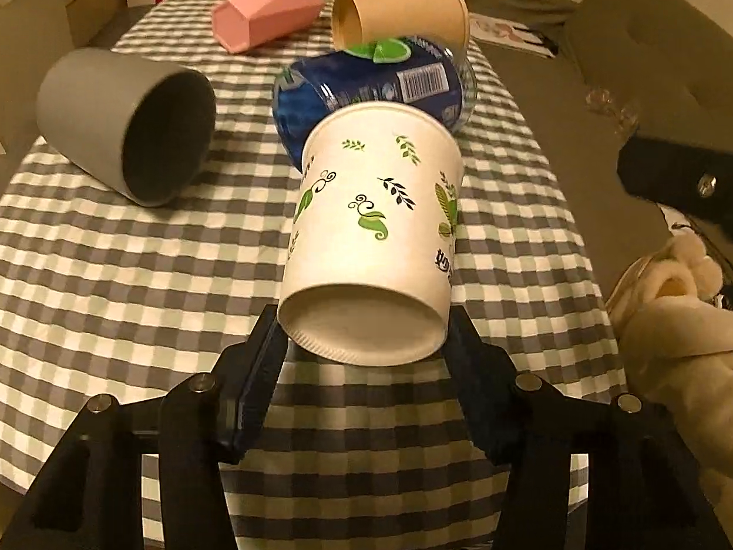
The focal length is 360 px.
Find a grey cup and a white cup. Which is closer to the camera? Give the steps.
Grey cup: at (153, 104), depth: about 17.8 cm
White cup: at (400, 277), depth: about 9.4 cm
Depths: 9.4 < 17.8
Closer: white cup
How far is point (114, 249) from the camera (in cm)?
15.0
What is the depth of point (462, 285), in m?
0.174
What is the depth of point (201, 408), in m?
0.067
